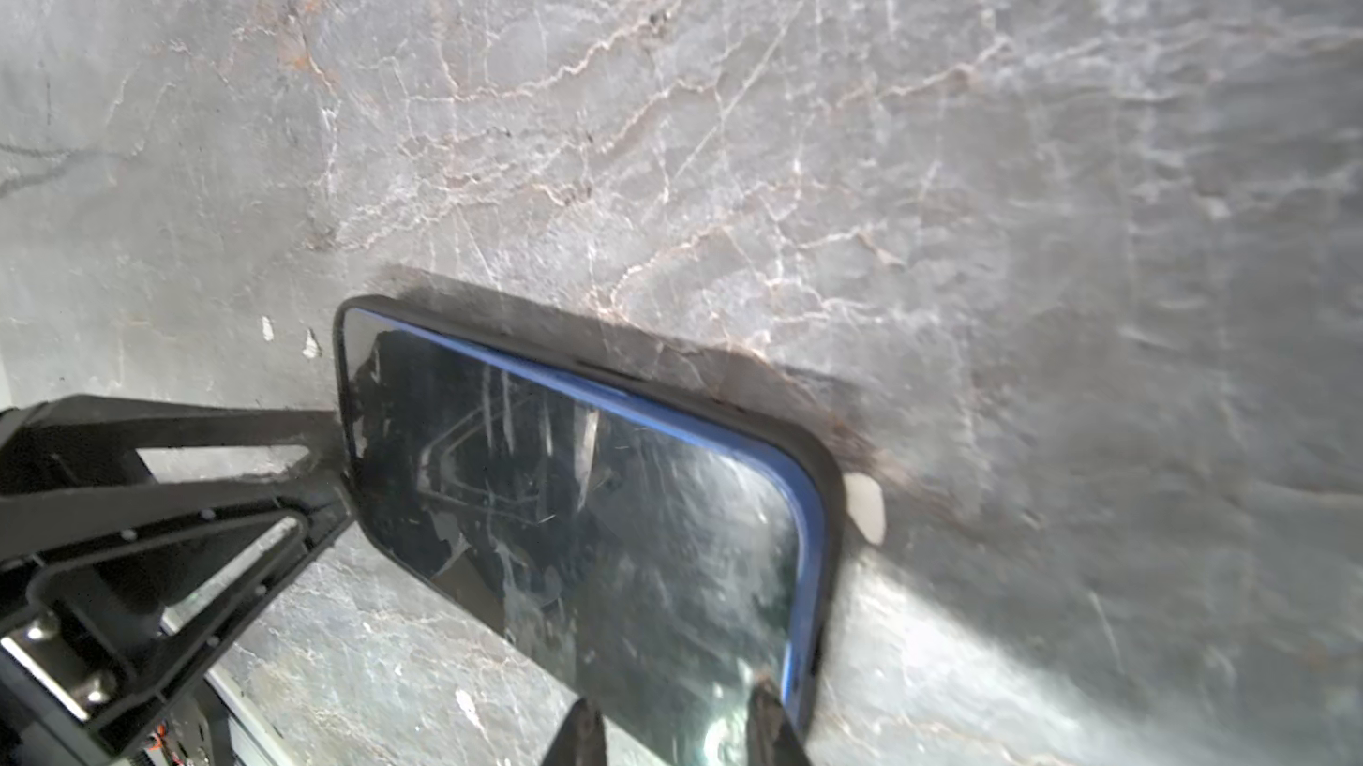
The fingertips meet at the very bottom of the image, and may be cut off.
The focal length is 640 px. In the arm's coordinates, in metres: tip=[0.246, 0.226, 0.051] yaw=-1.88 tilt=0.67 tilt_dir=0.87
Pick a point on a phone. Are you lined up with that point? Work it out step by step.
Phone: at (620, 515)
Spot straight below the gripper: (749, 641)
Gap right in the image ≈ -0.028 m
Gap up in the image ≈ 0.016 m
Image right, in the arm's axes = (cos(yaw), sin(yaw)) = (cos(-1.88), sin(-1.88)) = (-0.304, -0.953)
Image up, in the arm's axes = (-sin(yaw), cos(yaw)) = (0.953, -0.304)
Move = gap right · image right + gap up · image up = -0.028 · (-0.304, -0.953) + 0.016 · (0.953, -0.304) = (0.024, 0.022) m
Target = tip + move = (0.246, 0.226) + (0.024, 0.022) = (0.270, 0.248) m
Distance to move = √(0.024² + 0.022²) = 0.033 m
Lined up (within 0.02 m)? 0.033 ≥ 0.02, so no
